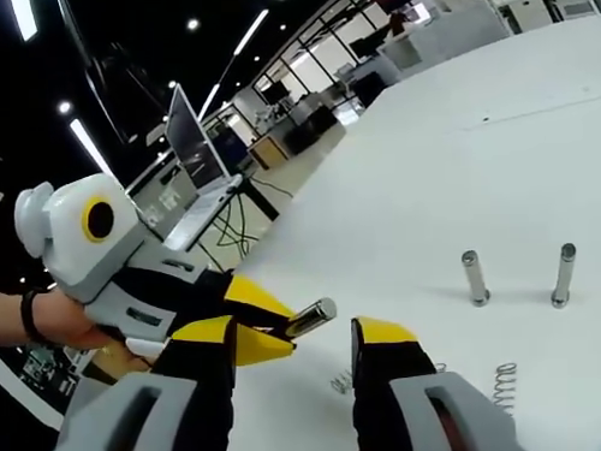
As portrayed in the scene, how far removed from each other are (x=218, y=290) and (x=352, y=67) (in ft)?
17.997

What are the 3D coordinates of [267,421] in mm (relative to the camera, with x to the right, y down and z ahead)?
(-31, 204, 205)

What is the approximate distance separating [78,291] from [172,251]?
0.253ft

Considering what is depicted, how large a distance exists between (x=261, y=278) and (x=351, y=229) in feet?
0.625

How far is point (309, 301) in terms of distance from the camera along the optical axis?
323 millimetres

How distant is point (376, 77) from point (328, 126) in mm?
1438

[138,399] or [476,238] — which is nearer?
[138,399]

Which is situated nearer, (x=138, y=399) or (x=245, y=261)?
(x=138, y=399)

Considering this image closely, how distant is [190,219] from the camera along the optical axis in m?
0.602

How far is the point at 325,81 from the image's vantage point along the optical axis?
195.61 inches

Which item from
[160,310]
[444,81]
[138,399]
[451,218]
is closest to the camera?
[138,399]

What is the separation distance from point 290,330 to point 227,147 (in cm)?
549.5

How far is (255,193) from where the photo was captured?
0.729m

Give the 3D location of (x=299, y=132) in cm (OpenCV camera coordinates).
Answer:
(-0.2, -182.7, 481.2)

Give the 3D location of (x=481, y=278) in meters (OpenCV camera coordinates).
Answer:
(0.133, 0.041, 0.150)

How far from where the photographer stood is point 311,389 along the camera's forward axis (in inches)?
8.35

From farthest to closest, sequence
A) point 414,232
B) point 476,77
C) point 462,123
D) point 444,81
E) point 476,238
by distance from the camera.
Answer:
point 444,81, point 476,77, point 462,123, point 414,232, point 476,238

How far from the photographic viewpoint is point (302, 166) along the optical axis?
3925mm

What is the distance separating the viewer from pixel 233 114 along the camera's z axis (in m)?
5.045

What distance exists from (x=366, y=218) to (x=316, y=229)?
108 mm

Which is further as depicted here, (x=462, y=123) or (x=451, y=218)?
(x=462, y=123)

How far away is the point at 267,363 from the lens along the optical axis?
27.7cm

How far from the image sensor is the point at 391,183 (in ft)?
1.312
